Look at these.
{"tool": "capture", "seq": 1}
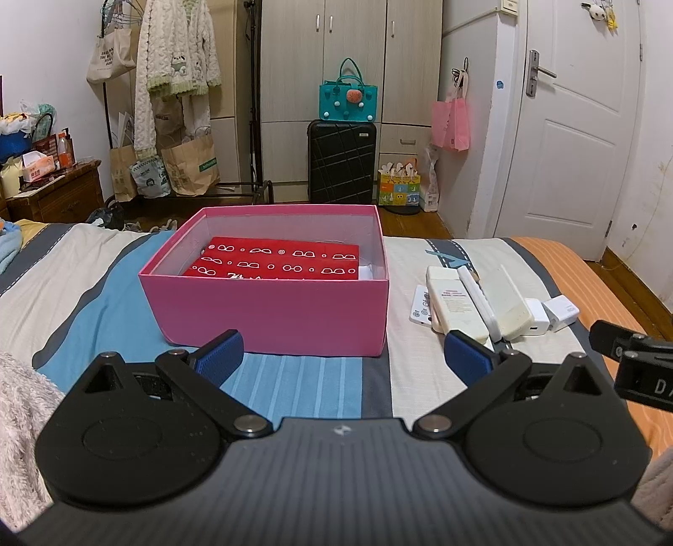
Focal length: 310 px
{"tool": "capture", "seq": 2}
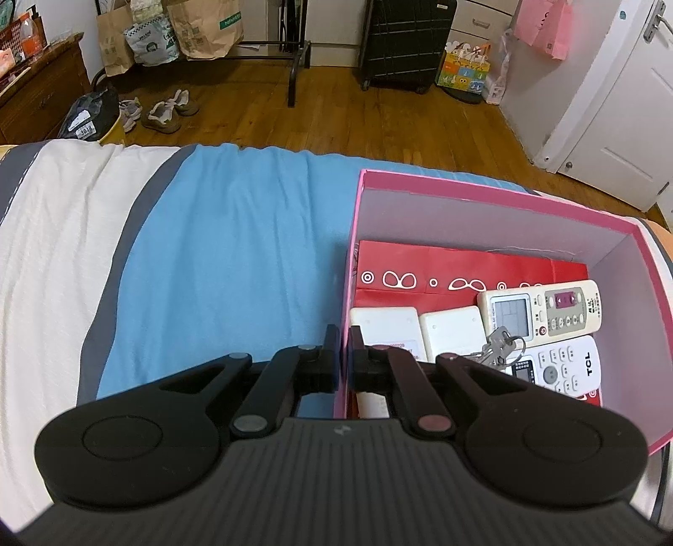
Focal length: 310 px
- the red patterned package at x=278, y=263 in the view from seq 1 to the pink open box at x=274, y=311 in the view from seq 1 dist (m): 0.154
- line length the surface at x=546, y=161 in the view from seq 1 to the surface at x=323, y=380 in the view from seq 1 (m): 1.436
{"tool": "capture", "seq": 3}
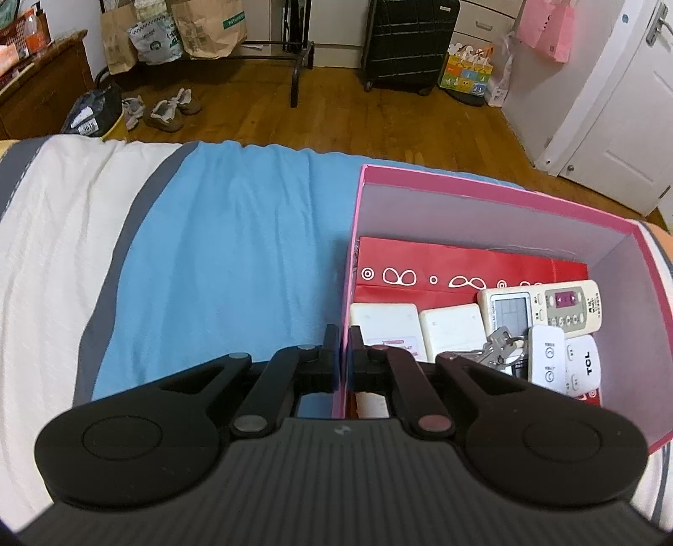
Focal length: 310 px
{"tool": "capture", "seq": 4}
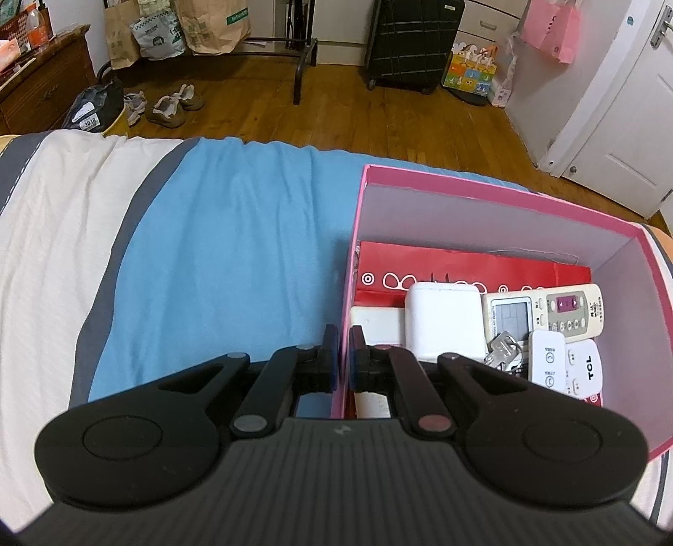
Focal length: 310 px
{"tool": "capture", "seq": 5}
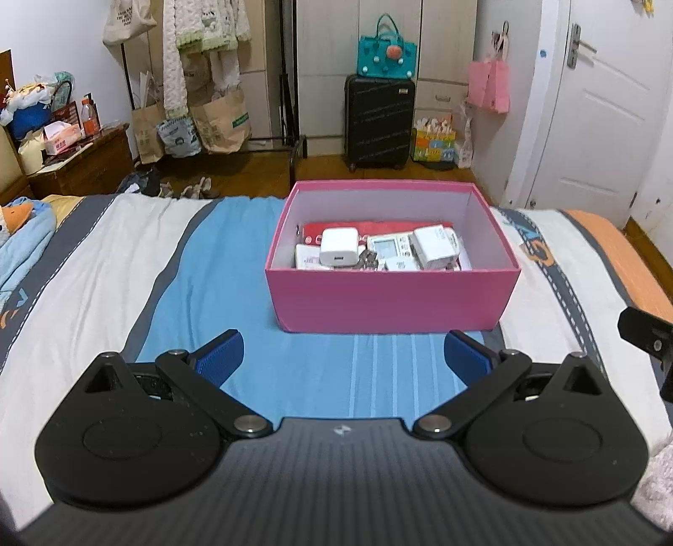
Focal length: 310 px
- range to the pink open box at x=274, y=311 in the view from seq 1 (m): 0.315
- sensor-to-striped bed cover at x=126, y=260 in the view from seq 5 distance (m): 0.488
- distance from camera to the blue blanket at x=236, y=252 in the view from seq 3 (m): 0.270
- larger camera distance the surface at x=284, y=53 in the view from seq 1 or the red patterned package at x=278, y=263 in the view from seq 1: surface at x=284, y=53 in the view from seq 1
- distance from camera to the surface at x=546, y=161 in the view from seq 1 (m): 1.189
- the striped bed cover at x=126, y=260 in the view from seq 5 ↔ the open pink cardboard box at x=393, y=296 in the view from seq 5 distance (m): 0.484
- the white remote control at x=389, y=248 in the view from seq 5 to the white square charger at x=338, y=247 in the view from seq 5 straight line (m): 0.083
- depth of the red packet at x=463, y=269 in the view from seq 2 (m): 0.242
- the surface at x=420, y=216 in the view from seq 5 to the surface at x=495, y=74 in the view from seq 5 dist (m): 1.232
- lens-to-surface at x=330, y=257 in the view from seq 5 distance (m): 0.435
